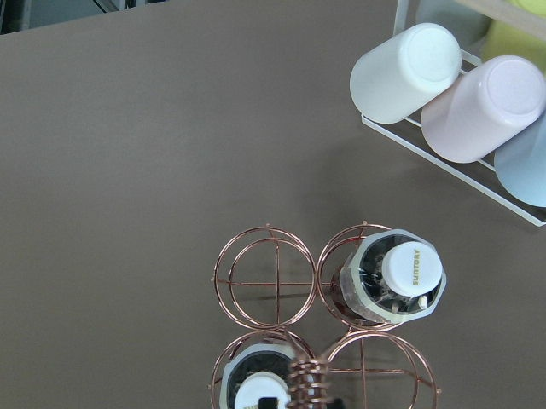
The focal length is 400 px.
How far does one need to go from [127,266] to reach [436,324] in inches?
14.46

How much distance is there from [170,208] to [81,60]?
11.10 inches

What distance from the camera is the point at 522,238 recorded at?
1.358 feet

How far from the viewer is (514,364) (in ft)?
1.280

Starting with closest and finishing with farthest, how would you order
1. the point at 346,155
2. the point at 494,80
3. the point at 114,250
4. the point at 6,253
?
the point at 494,80
the point at 346,155
the point at 114,250
the point at 6,253

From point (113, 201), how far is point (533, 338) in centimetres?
50.7

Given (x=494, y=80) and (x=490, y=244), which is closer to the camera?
(x=494, y=80)

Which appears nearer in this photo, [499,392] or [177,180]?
[499,392]

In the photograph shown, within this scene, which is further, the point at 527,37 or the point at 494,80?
the point at 527,37

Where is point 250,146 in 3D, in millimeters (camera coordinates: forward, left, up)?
(503, 29, 77)

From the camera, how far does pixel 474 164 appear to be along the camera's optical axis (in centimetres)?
43.8

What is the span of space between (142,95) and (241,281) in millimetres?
299

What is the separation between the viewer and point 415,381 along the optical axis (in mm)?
405

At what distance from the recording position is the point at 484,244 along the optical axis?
0.420 metres

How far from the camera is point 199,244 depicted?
0.487m

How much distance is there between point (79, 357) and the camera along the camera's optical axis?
48.6 cm

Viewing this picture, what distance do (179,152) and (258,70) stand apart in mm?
150

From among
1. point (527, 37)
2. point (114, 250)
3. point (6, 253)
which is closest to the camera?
point (527, 37)

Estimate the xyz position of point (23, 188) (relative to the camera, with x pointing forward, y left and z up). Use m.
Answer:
(0.559, 0.353, 0.026)

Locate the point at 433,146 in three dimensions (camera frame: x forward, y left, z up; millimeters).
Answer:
(365, -148, 56)

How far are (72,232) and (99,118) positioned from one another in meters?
0.163

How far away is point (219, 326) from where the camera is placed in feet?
1.507

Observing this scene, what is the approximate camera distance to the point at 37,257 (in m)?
0.530
